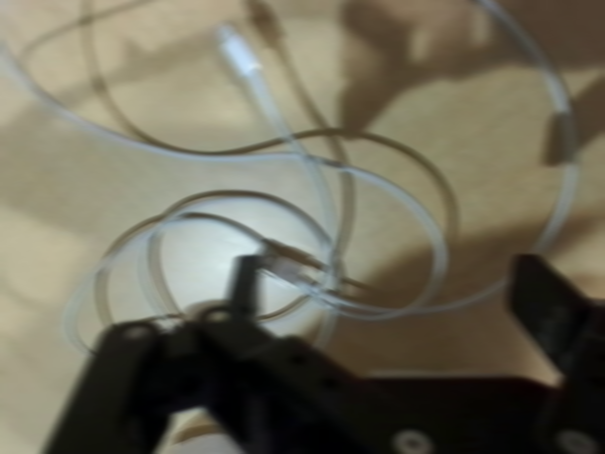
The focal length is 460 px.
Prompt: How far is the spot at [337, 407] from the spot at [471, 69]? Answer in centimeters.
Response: 16.2cm

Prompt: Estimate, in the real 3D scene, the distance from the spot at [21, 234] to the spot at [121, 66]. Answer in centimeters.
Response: 11.8cm

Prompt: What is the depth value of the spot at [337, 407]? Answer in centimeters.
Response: 7.8cm

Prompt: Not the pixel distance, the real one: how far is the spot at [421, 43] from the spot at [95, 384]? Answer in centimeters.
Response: 17.1cm

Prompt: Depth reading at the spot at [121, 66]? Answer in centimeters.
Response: 21.2cm

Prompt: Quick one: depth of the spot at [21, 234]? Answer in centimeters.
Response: 25.9cm

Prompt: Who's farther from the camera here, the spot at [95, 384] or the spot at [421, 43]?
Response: The spot at [421, 43]

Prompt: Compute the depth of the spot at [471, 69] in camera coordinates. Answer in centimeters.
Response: 19.1cm

